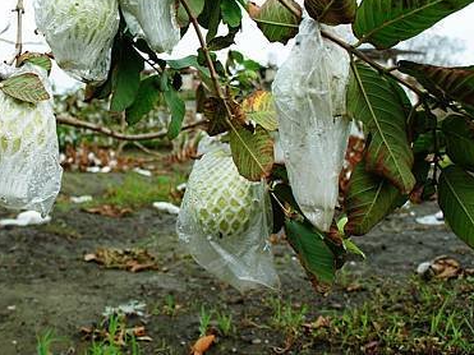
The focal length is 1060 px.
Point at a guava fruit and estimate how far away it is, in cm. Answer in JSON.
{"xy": [78, 23], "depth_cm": 108.5}
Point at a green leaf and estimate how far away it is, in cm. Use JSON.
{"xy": [381, 125], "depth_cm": 94.0}
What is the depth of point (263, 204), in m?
1.10
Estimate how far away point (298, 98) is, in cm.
95.2
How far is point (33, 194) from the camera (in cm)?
105.2
